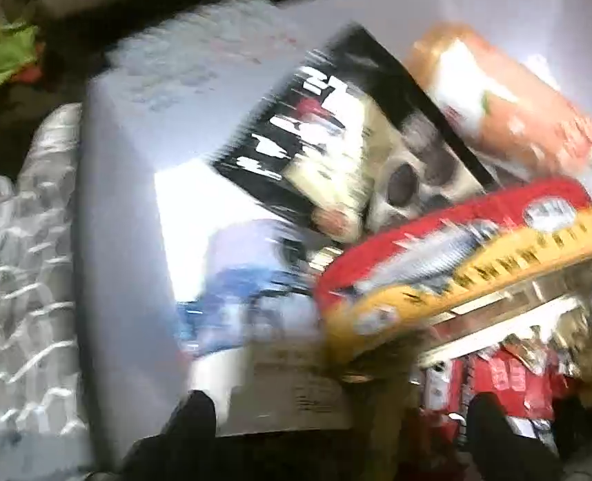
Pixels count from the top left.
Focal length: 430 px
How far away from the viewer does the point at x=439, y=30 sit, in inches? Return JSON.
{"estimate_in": 8.8}
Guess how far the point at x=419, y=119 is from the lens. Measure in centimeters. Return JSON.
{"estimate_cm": 21.0}
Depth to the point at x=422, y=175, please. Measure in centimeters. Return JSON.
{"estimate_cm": 21.6}
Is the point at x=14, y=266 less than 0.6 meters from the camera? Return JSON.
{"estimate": true}
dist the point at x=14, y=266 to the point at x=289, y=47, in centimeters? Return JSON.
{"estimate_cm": 27.6}
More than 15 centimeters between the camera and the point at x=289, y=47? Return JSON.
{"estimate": true}
